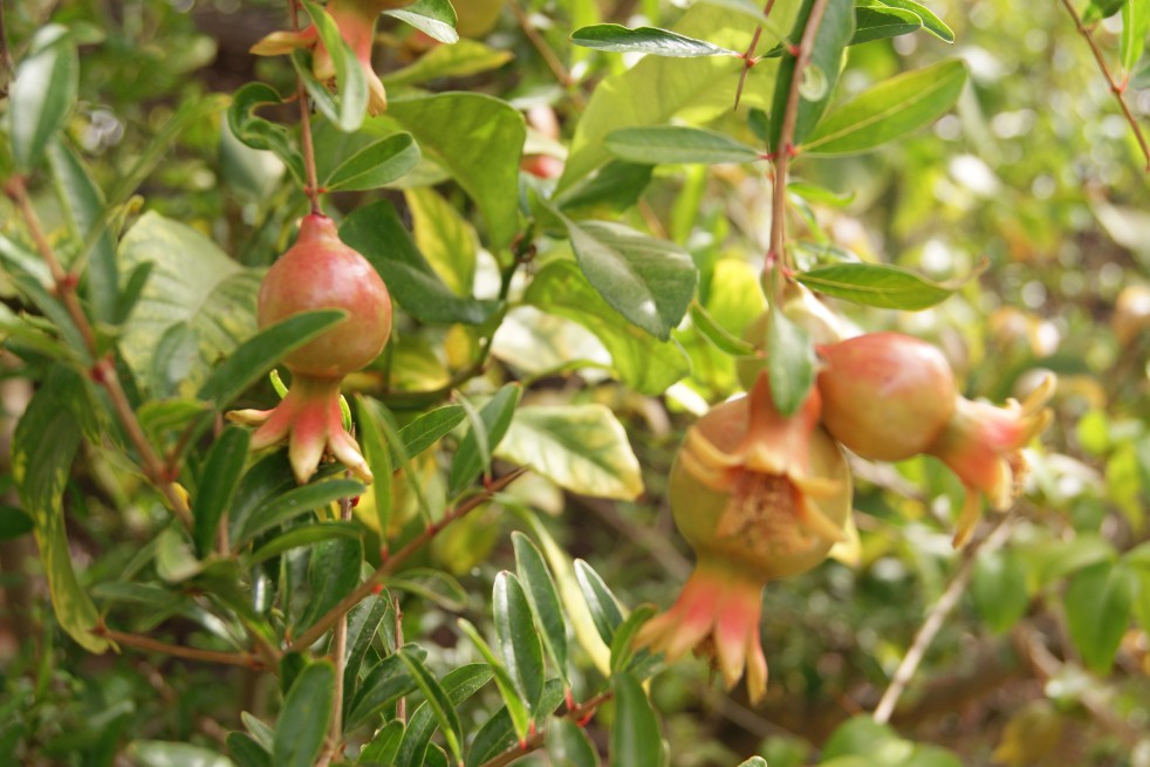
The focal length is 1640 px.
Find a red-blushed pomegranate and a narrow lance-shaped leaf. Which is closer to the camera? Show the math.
Red-blushed pomegranate: pixel (748, 525), depth ≈ 35.8 cm
Narrow lance-shaped leaf: pixel (645, 41), depth ≈ 40.9 cm
Comparison: 35.8 < 40.9
Closer to the camera: red-blushed pomegranate
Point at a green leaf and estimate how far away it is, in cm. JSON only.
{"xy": [47, 490], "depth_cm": 42.8}
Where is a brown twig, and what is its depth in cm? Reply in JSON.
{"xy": [398, 561], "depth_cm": 37.9}
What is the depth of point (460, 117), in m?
0.460
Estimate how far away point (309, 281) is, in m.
0.371
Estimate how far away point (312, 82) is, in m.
0.383
